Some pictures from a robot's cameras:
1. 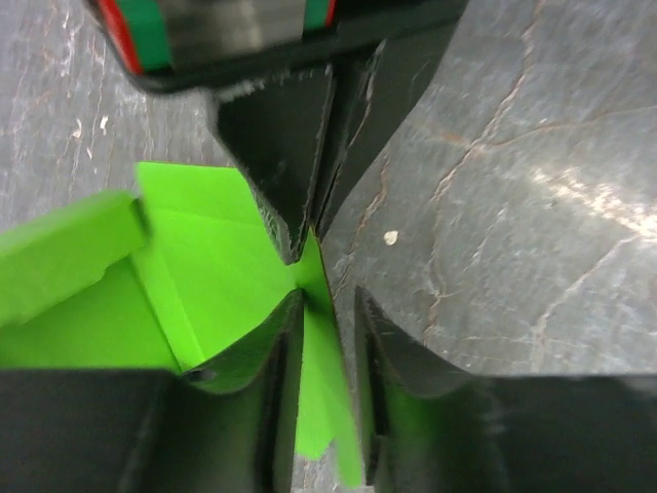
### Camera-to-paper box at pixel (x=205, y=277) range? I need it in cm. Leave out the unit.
20.1

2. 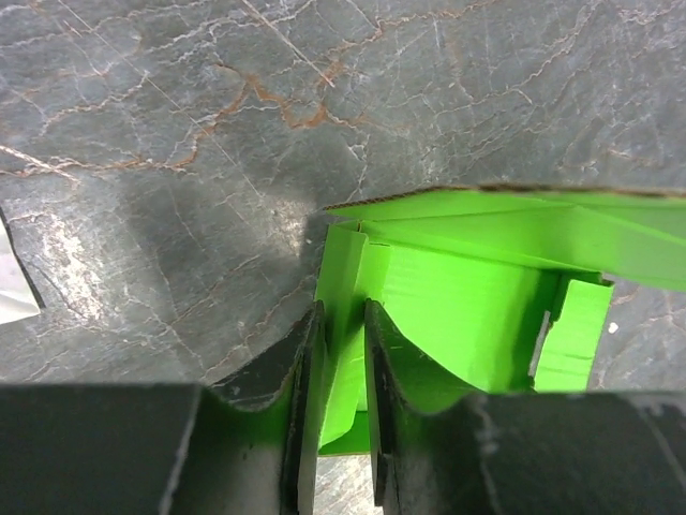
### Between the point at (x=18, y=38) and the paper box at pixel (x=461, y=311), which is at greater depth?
paper box at pixel (x=461, y=311)

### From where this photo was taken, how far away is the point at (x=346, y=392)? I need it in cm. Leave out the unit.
15.2

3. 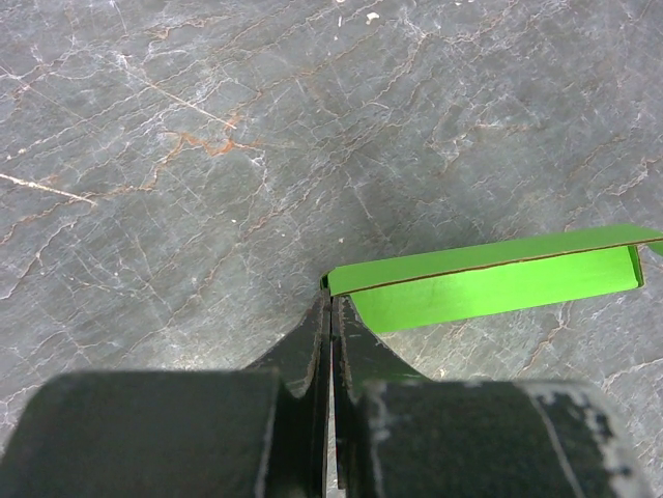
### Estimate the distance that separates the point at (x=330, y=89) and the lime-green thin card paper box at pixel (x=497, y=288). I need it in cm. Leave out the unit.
16.7

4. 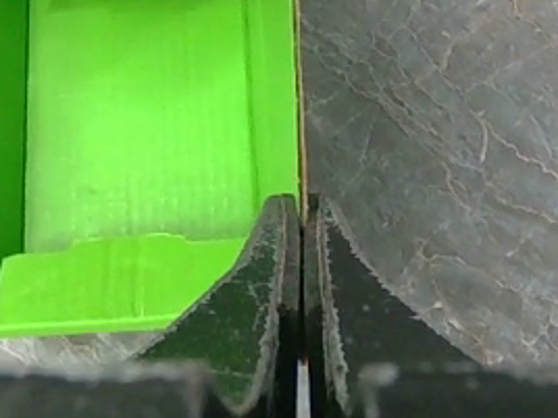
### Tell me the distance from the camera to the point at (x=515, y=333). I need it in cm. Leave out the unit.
25.5

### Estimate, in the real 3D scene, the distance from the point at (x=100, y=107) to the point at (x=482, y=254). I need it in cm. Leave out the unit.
13.1

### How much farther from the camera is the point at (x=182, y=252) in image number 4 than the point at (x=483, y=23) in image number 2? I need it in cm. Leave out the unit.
6.3

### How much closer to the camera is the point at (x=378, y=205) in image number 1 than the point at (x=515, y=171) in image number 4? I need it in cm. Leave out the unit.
6.4

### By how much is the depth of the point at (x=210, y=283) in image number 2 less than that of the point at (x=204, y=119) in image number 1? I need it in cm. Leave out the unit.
8.4

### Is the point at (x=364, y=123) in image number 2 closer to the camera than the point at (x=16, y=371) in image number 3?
yep

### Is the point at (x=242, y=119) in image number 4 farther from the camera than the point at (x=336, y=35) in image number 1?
yep

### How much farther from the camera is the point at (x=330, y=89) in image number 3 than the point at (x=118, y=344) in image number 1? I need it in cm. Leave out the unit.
4.1

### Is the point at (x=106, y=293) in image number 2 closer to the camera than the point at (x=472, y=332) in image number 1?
yep

